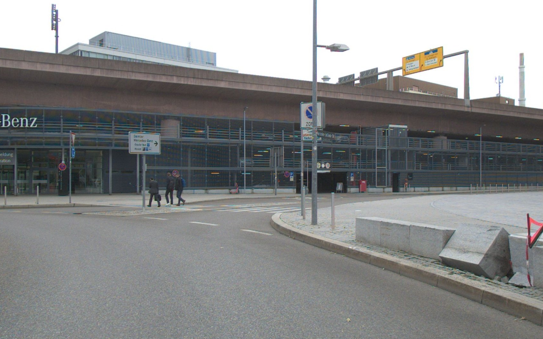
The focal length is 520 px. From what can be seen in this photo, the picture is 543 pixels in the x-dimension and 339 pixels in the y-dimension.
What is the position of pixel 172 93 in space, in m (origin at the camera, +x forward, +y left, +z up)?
(53.97, 10.37, 7.56)

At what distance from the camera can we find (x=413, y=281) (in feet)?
25.9

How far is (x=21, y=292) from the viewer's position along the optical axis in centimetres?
671

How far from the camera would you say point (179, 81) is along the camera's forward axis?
50171 mm

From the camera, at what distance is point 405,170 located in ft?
206

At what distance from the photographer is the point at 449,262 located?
8557 millimetres

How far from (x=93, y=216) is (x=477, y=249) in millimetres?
16152

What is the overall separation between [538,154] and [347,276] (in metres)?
79.8

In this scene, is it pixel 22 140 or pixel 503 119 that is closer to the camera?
pixel 22 140

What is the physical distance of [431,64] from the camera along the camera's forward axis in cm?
7570

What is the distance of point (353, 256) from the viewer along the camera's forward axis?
10.2m

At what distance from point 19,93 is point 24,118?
21.9ft

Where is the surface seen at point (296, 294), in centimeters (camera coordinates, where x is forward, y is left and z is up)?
(695, -34, -160)

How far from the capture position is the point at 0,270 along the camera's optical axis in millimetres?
8217

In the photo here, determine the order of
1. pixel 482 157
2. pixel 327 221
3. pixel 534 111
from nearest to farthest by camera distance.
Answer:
pixel 327 221, pixel 482 157, pixel 534 111

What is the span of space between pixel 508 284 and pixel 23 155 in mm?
50373

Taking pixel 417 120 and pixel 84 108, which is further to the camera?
pixel 417 120

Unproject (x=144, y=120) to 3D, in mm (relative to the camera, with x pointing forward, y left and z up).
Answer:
(56876, 13947, 5107)

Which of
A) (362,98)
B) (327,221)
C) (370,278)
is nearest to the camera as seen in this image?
(370,278)

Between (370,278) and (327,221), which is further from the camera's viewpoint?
(327,221)

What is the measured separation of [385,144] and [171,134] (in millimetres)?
26198

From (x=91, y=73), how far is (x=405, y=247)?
42.1m

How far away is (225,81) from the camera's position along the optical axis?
52.5 m
